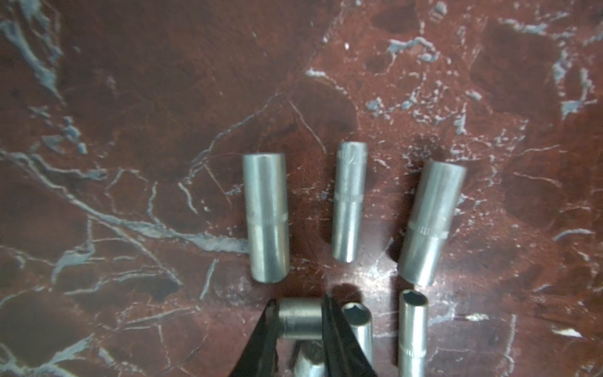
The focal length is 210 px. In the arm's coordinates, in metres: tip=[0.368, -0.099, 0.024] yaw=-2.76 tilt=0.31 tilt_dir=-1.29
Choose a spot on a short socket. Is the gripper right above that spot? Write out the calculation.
Short socket: pixel (300, 321)
Spot straight below the gripper: (301, 307)
Error right in the picture ≈ 0.000 m
Error up in the picture ≈ -0.002 m
Picture right, in the arm's axes = (cos(yaw), sin(yaw)) = (cos(-2.76), sin(-2.76)) = (-0.928, -0.372)
Picture up, in the arm's axes = (-sin(yaw), cos(yaw)) = (0.372, -0.928)
Move = error right × picture right + error up × picture up = 0.000 × (-0.928, -0.372) + (-0.002) × (0.372, -0.928) = (-0.001, 0.002) m
Target = tip + move = (0.368, -0.099) + (-0.001, 0.002) = (0.367, -0.097) m
Distance to move = √((-0.001)² + 0.002²) = 0.002 m
Lined up (within 0.02 m)? 0.002 < 0.02, so yes
